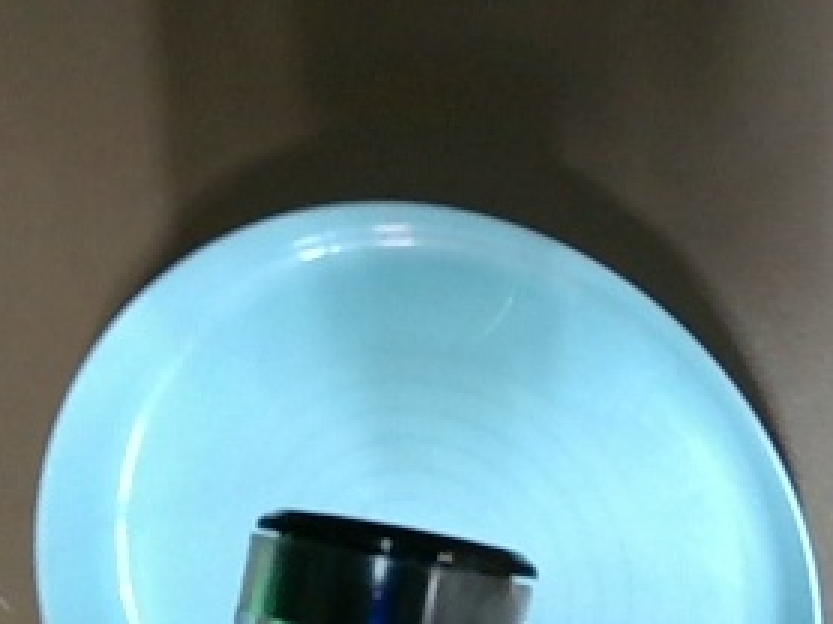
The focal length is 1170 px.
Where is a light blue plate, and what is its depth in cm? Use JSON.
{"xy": [429, 367], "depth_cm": 26.1}
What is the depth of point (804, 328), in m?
0.239
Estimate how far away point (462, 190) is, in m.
0.256
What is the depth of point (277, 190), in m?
0.267
